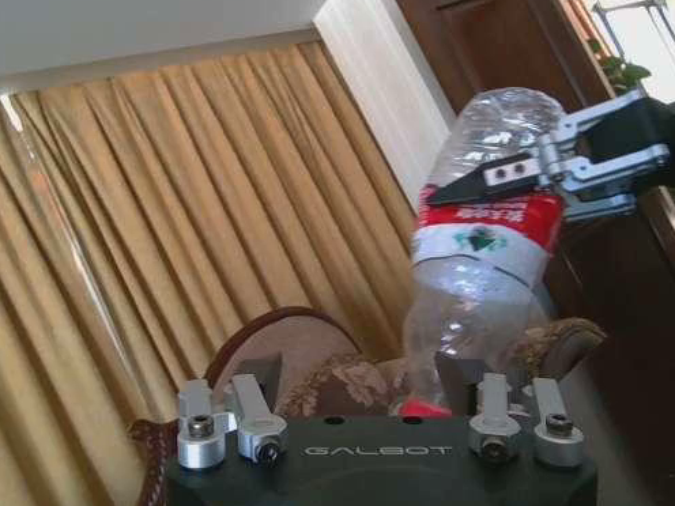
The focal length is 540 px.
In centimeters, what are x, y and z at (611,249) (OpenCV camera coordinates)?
(113.6, -1.4, 221.9)

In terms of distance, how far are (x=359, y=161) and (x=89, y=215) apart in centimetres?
146.6

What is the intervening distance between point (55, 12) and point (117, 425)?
145.9 centimetres

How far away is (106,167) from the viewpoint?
7.575 ft

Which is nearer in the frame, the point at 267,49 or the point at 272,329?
the point at 272,329

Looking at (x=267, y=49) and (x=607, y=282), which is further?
(x=267, y=49)

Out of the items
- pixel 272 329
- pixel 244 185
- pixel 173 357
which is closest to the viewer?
pixel 272 329

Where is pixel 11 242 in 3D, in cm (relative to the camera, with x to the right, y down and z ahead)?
(-123.8, -3.9, 201.3)

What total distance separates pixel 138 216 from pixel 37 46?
0.76m

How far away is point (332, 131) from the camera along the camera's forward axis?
3.00 metres

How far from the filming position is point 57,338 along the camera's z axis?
1995mm

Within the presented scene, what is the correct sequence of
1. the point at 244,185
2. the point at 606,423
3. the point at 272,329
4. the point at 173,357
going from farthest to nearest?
1. the point at 244,185
2. the point at 173,357
3. the point at 272,329
4. the point at 606,423

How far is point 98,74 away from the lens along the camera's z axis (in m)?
2.36

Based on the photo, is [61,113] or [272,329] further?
[61,113]

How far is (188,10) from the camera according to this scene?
2050 millimetres

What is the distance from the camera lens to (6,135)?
2109 millimetres

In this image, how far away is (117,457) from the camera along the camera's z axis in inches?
78.27

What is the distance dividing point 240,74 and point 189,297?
4.075 feet

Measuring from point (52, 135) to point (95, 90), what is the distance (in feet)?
1.02

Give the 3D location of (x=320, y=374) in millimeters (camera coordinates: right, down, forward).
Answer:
(-53, 373, 1647)

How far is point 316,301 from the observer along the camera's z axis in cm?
263.4

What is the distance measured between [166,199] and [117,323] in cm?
60.5

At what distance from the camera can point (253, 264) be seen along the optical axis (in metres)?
2.56
